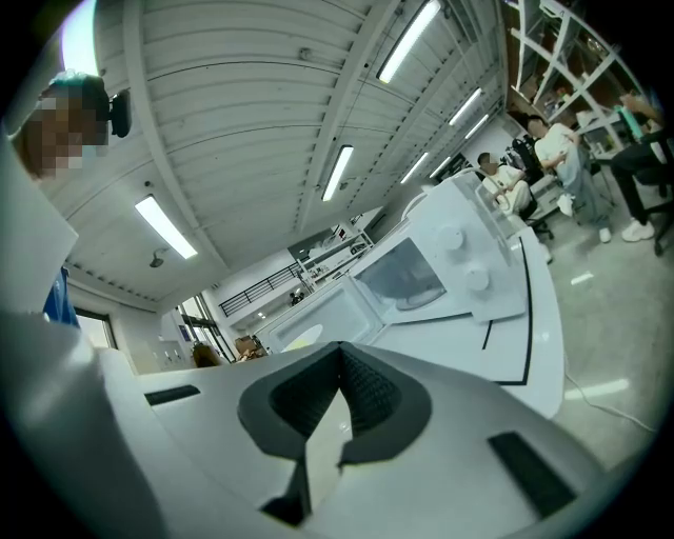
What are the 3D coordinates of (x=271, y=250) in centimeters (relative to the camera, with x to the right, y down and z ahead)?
(-152.6, -35.9, 346.1)

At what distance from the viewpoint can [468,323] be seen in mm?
262

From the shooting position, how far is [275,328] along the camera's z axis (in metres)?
0.418

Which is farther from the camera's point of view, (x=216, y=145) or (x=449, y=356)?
(x=216, y=145)

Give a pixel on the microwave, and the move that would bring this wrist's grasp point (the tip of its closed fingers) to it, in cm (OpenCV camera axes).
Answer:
(421, 268), offset (22.1, -4.5, 27.2)

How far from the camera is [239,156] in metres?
1.450

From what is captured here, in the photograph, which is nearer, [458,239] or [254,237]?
[458,239]

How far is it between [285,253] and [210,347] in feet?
9.521

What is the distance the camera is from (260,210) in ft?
8.229

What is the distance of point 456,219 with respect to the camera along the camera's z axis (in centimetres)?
18.4

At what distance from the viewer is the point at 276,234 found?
3.519m

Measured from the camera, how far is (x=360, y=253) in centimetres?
377.3

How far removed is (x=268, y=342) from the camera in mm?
402

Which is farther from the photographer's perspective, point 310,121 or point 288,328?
point 310,121

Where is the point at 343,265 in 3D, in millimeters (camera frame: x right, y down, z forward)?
(131, 1, 3587)

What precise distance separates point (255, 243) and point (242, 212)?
108.4cm

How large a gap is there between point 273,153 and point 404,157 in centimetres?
344.6

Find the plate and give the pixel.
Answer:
[300, 338]

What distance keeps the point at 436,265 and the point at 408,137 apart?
13.181 ft
